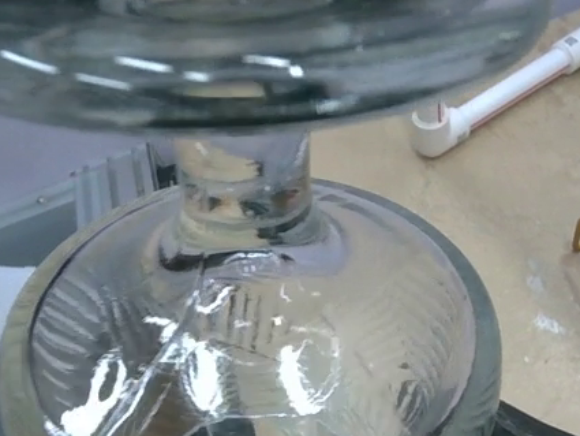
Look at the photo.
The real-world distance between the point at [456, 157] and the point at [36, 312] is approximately 0.53 meters.
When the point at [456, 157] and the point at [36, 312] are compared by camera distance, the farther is the point at [456, 157].
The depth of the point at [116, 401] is 0.07 meters.
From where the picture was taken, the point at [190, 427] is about 0.06 meters away.
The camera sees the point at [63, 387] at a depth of 0.07 meters.
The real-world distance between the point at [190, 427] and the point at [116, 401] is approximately 0.01 meters.
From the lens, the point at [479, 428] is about 0.07 meters away.
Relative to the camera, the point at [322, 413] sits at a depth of 0.06 meters.
